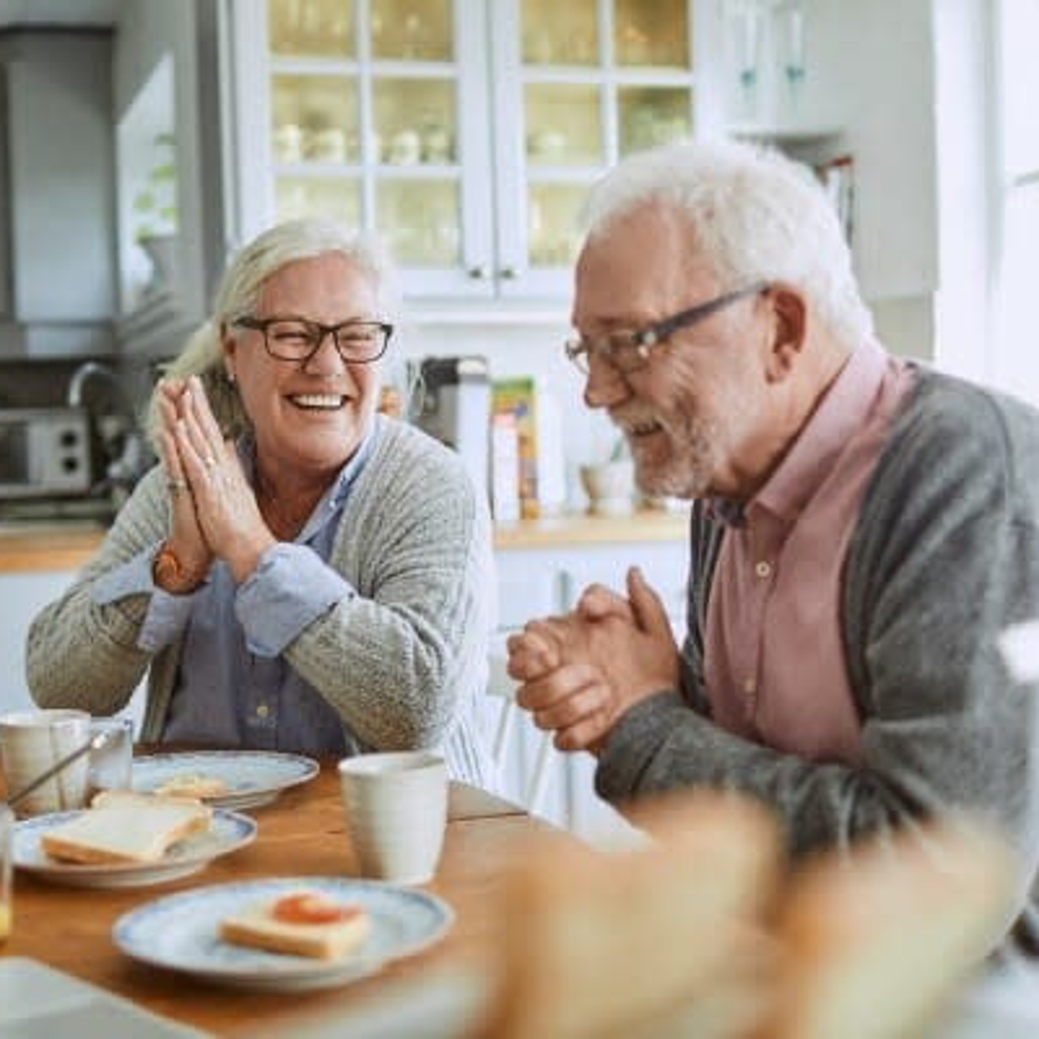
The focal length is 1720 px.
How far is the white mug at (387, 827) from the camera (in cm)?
125.6
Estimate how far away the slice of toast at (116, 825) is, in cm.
132.5
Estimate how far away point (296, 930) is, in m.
1.059
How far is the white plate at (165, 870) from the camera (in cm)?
131.2
